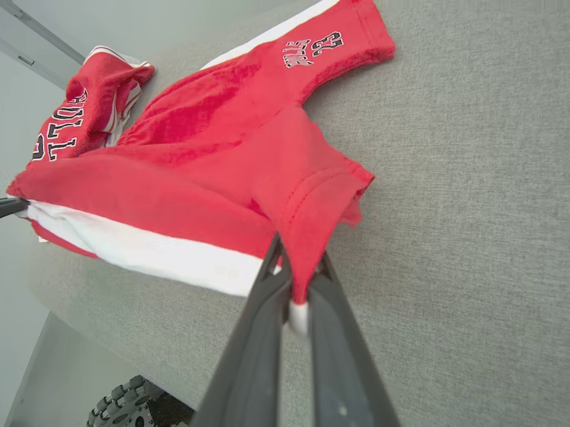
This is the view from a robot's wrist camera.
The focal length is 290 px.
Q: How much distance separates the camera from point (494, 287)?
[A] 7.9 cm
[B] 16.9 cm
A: [B]
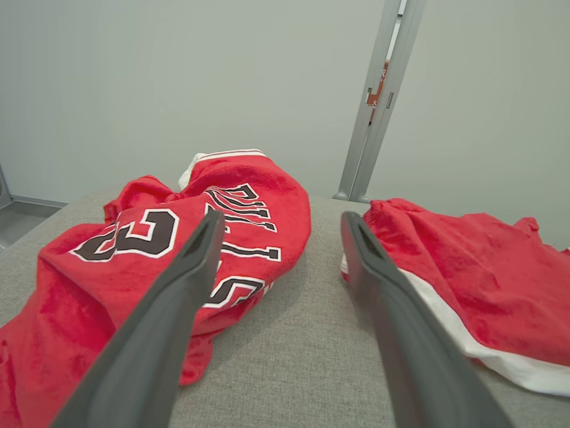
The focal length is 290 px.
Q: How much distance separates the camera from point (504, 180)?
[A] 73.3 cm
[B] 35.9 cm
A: [A]
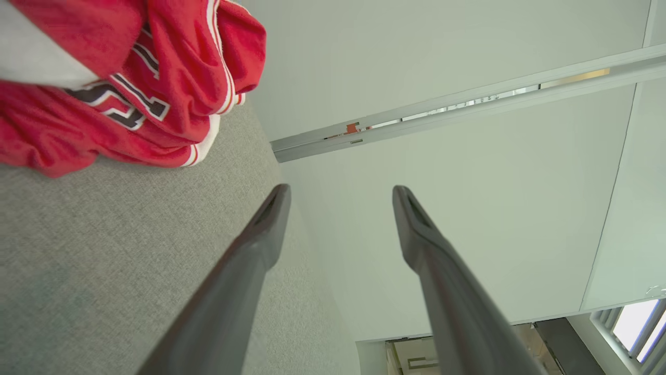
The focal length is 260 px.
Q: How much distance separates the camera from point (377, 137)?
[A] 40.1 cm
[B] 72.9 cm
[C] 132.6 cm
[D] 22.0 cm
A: [B]
